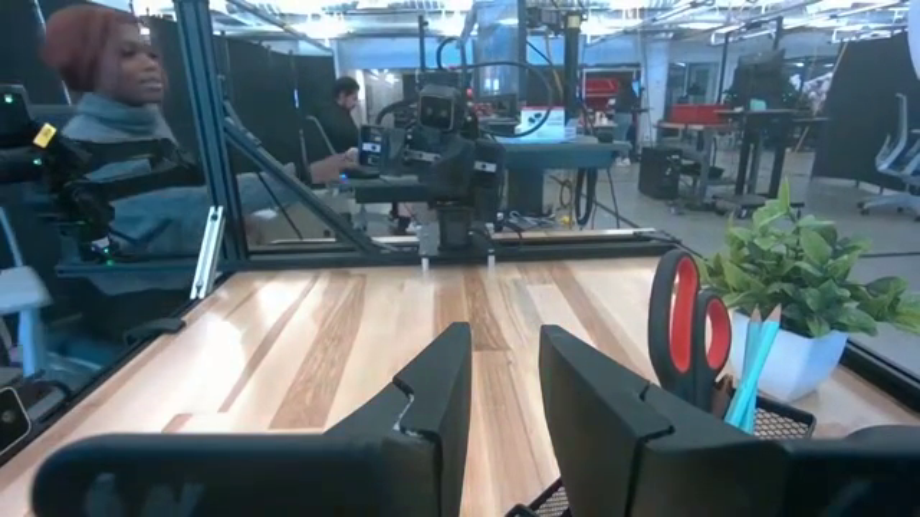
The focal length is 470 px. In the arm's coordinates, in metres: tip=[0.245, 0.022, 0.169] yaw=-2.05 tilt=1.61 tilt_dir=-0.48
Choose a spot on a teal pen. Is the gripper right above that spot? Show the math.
Teal pen: pixel (749, 355)
Where the gripper would land: below the picture
Gap right in the picture ≈ 0.143 m
Gap up in the picture ≈ 0.118 m
Picture right, in the arm's axes = (cos(yaw), sin(yaw)) = (cos(-2.05), sin(-2.05)) = (-0.461, -0.887)
Picture up, in the arm's axes = (-sin(yaw), cos(yaw)) = (0.887, -0.461)
Move = gap right · picture right + gap up · picture up = 0.143 · (-0.461, -0.887) + 0.118 · (0.887, -0.461) = (0.039, -0.181) m
New position = tip + move = (0.245, 0.022) + (0.039, -0.181) = (0.284, -0.159) m
Length of the move = √(0.039² + (-0.181)²) = 0.185 m
Lined up (within 0.02 m)? 0.185 ≥ 0.02, so no
